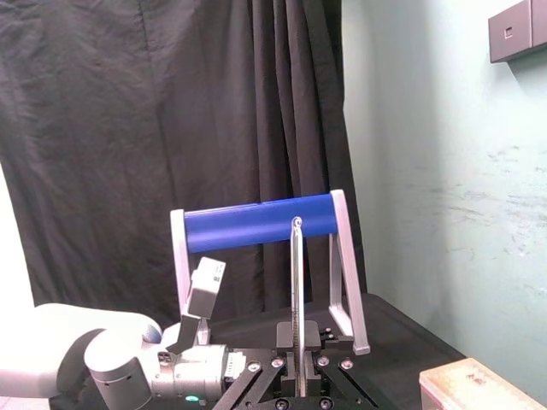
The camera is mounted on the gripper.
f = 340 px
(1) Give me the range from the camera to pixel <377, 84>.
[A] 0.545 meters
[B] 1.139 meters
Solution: [B] 1.139 meters
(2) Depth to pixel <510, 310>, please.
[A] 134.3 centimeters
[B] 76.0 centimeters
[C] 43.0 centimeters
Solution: [B] 76.0 centimeters
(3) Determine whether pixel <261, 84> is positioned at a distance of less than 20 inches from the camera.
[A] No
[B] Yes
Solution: [A] No
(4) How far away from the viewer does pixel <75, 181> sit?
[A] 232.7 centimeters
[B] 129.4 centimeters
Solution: [B] 129.4 centimeters
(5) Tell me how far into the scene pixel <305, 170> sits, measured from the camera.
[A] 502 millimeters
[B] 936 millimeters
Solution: [B] 936 millimeters
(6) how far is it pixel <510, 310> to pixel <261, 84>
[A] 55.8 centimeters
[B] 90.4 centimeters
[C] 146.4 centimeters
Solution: [B] 90.4 centimeters
